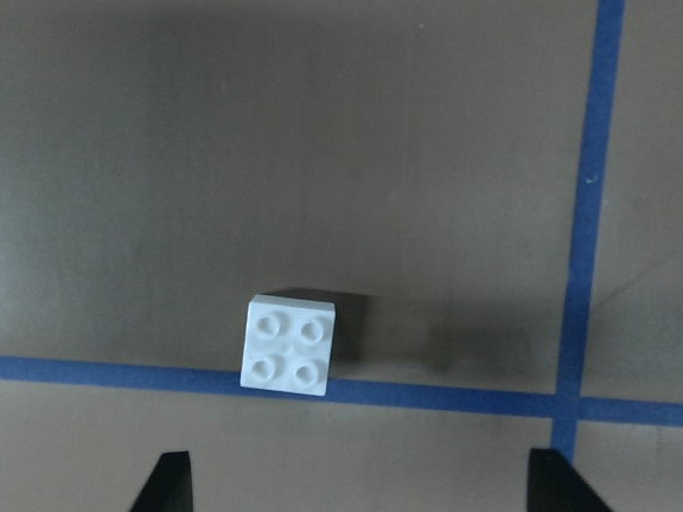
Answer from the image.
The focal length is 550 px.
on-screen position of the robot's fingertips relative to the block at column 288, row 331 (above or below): below
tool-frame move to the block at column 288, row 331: left: 2.4 cm, up: 2.7 cm and forward: 4.4 cm
